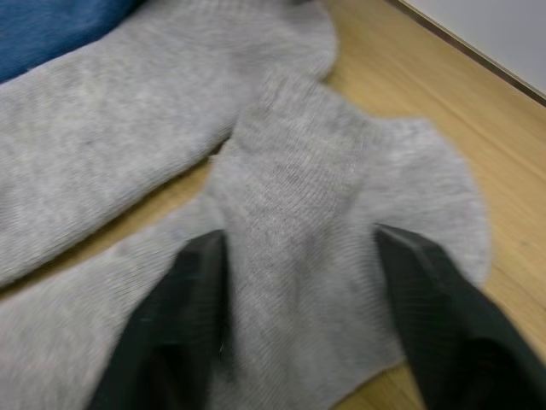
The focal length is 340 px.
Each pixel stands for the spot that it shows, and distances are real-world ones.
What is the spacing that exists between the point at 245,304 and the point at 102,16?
13.2 cm

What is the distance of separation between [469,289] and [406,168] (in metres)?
0.055

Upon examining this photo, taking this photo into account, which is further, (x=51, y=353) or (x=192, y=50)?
(x=192, y=50)

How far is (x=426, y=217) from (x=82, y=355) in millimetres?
108

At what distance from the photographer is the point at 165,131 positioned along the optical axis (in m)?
0.123

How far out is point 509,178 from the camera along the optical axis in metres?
0.125

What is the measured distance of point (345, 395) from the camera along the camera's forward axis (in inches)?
3.51

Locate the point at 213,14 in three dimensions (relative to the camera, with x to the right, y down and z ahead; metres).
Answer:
(-0.026, -0.083, 0.145)

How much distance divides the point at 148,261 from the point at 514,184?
0.132 m

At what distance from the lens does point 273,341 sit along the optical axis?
0.273ft

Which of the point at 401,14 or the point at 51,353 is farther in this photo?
the point at 401,14

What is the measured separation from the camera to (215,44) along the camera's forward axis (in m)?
0.139

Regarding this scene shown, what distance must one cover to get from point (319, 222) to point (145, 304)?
0.051 m

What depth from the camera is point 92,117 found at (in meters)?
0.122

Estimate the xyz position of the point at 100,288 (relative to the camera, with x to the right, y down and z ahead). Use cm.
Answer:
(-4.9, 2.4, 9.4)

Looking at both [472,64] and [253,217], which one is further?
[472,64]

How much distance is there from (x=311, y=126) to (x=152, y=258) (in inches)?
2.45

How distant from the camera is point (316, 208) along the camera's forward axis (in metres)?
0.097

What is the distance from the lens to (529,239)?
11.6cm

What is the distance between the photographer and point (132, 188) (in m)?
0.115

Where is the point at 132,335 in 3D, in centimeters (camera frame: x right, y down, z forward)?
(-2.7, 2.5, 6.3)
